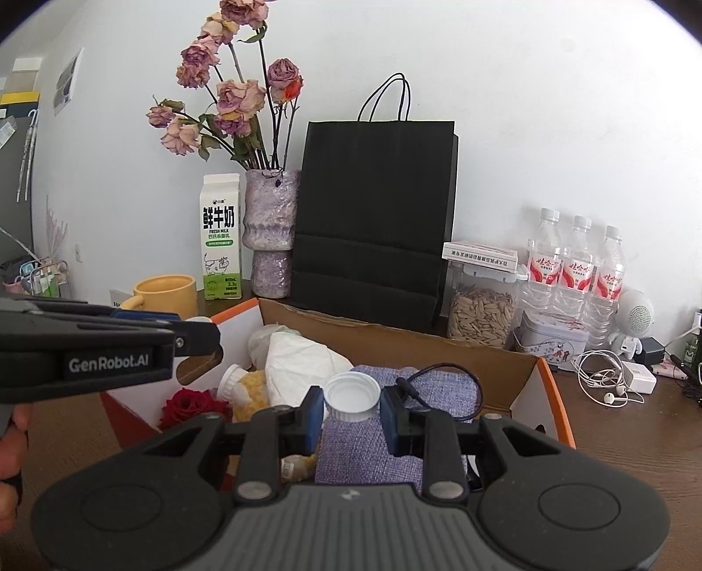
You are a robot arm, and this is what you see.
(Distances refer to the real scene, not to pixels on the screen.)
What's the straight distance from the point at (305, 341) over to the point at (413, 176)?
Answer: 29.8 centimetres
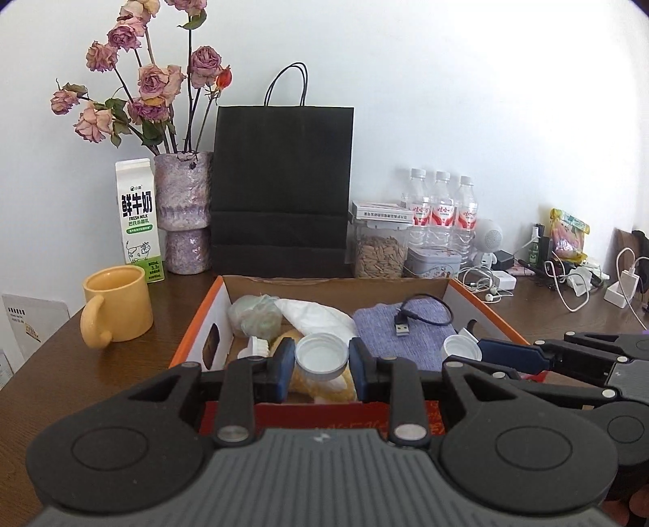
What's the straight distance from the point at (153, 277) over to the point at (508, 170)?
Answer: 85.4 centimetres
